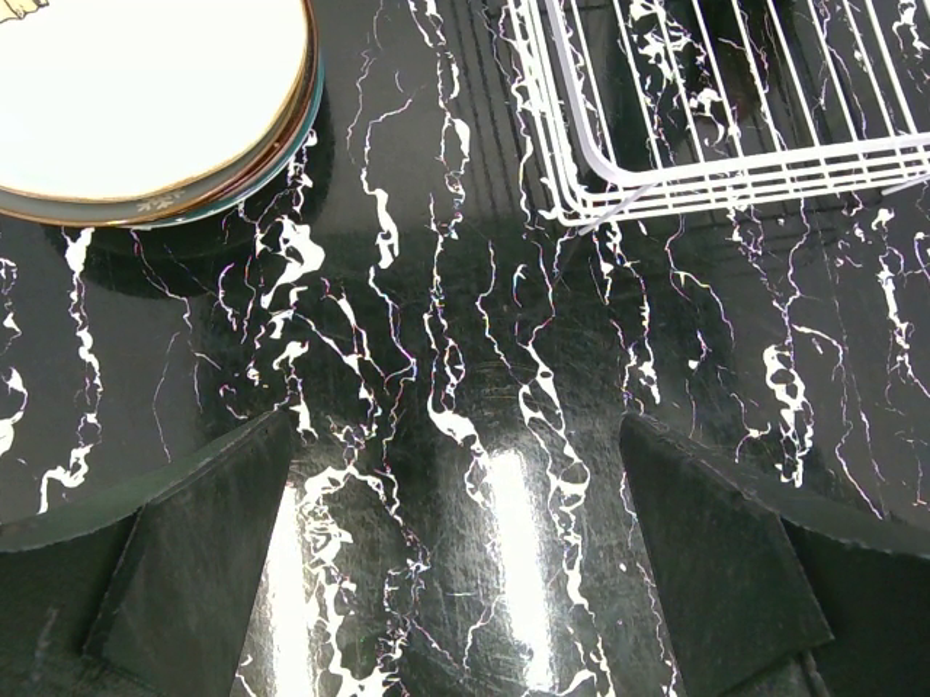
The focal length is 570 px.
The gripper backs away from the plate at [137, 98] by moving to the right.
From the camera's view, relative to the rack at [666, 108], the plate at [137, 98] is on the left.
